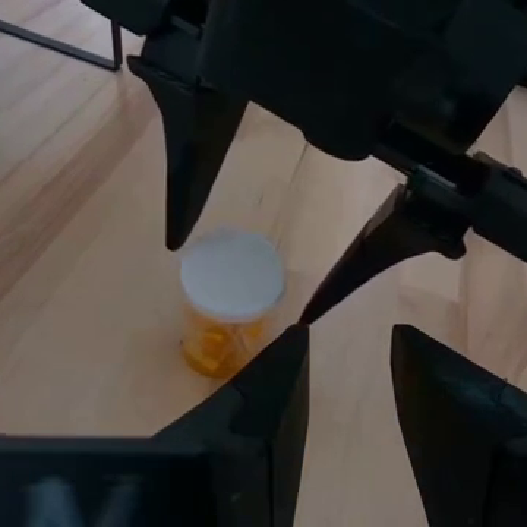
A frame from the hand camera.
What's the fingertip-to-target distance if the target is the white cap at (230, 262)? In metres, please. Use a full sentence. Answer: The distance from the fingertips to the white cap at (230, 262) is 0.107 m.
